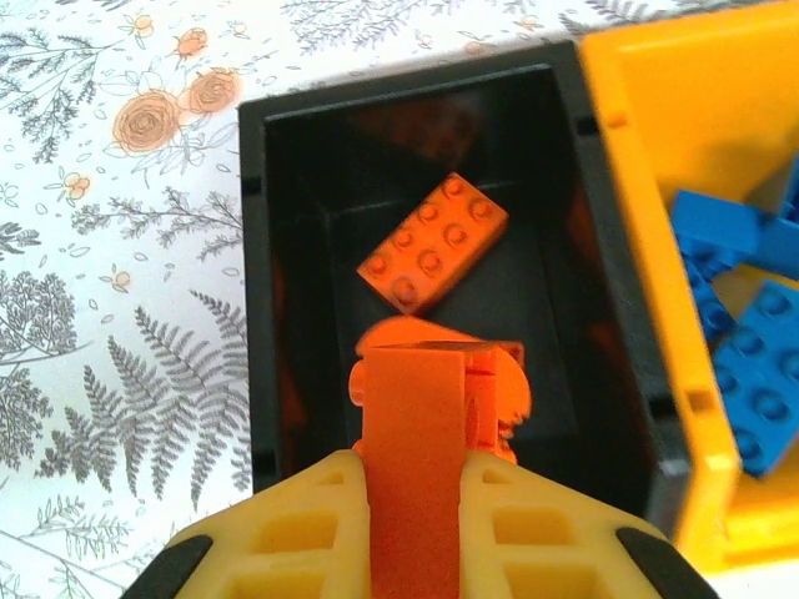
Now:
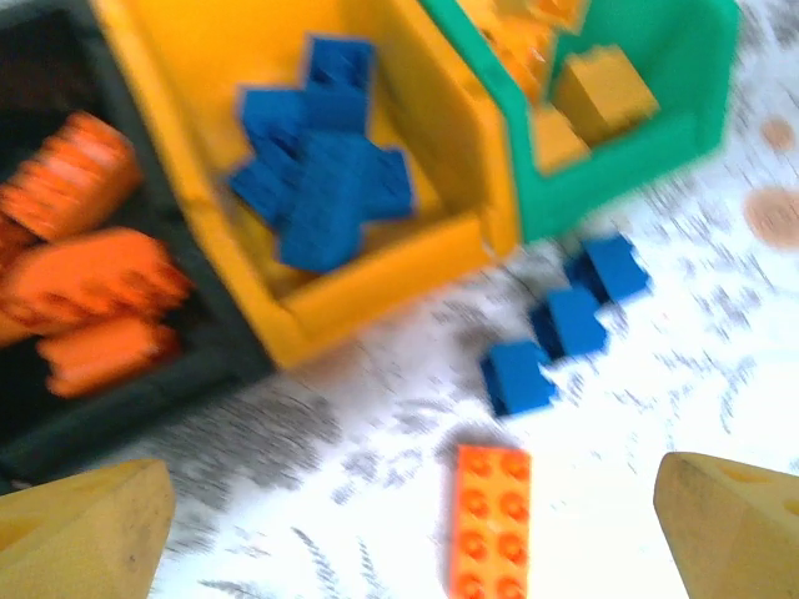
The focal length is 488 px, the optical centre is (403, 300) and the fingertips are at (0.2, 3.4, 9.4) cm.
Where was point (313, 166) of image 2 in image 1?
[767, 325]
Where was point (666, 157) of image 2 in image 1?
out of view
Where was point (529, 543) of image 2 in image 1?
out of view
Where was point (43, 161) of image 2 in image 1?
[418, 225]
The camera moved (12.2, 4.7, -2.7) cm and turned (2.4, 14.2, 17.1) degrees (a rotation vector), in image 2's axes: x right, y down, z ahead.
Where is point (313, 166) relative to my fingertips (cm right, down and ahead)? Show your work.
Same point in image 1: (767, 325)
Lens distortion: small
With the camera's turn undone = (767, 325) rotated by (-2.4, -14.2, -17.1) degrees = (602, 263)
Parallax in x = 602 - 313 = 289 px
Pixels from centre = 602 - 403 = 199 px
Depth = (focal length * move right - pixels from centre * move ahead) / parallax = (488 * 12.2 - 199 * (-2.7)) / 289 = (5953.6 - (-537.3)) / 289 = 6490.9 / 289 = 22.5 cm
Right of the camera = (x - centre x) * depth / focal length = (313 - 403) * 22.5 / 488 = -4.1 cm
Down from the camera = (y - centre y) * depth / focal length = (166 - 300) * 22.5 / 488 = -6.2 cm
Offset = (right, down, depth) - fingertips = (-4.1, -6.2, 22.5) - (0.2, 3.4, 9.4) = (-4.3, -9.6, 13.1) cm
Would closing now pinch that exact spot? no
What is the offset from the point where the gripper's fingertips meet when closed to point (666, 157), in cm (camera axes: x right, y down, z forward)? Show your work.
Same point in image 1: out of view, so can't triangulate
Depth: about 23.4 cm
Right of the camera = (x - centre x) * depth / focal length = (666 - 403) * 23.4 / 488 = 12.6 cm
Down from the camera = (y - centre y) * depth / focal length = (157 - 300) * 23.4 / 488 = -6.9 cm
Offset = (right, down, depth) - fingertips = (12.6, -6.9, 23.4) - (0.2, 3.4, 9.4) = (12.4, -10.3, 14.0) cm
Would closing now pinch that exact spot? no
